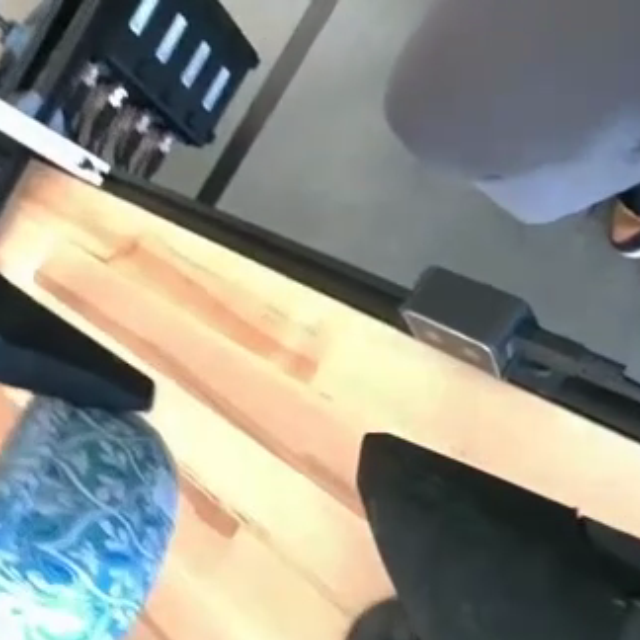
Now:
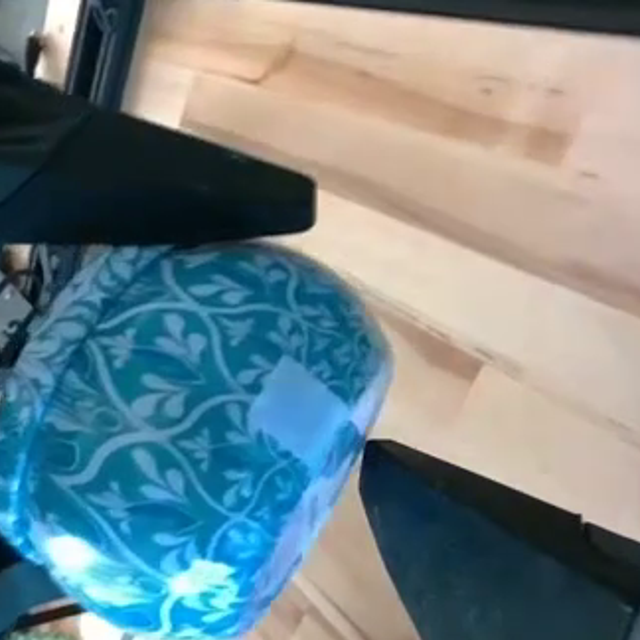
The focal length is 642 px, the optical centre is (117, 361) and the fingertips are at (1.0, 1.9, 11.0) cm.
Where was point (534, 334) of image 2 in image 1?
[277, 507]
